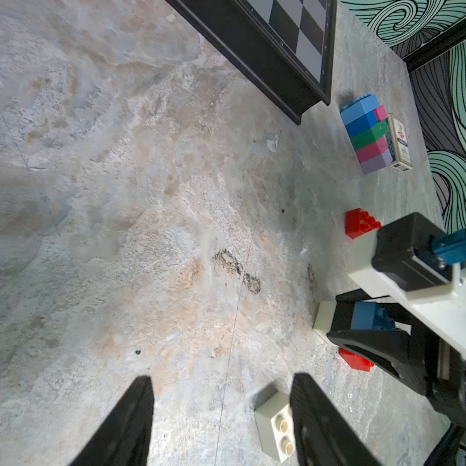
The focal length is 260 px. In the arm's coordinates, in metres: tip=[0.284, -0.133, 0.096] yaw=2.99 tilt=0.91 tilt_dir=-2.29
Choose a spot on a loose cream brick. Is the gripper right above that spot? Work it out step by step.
Loose cream brick: at (275, 426)
Where the gripper would land: (141, 354)
Offset right in the picture ≈ 0.100 m
Offset up in the picture ≈ -0.053 m
Picture right, in the arm's axes = (cos(yaw), sin(yaw)) = (cos(2.99), sin(2.99)) = (-0.989, 0.151)
Picture up, in the arm's axes = (-sin(yaw), cos(yaw)) = (-0.151, -0.989)
Move = offset right × picture right + offset up × picture up = 0.100 × (-0.989, 0.151) + (-0.053) × (-0.151, -0.989) = (-0.091, 0.068) m
Goal = tip + move = (0.284, -0.133) + (-0.091, 0.068) = (0.193, -0.065) m
Length of the move = √((-0.091)² + 0.068²) = 0.114 m
Lined up (within 0.02 m)? 0.114 ≥ 0.02, so no
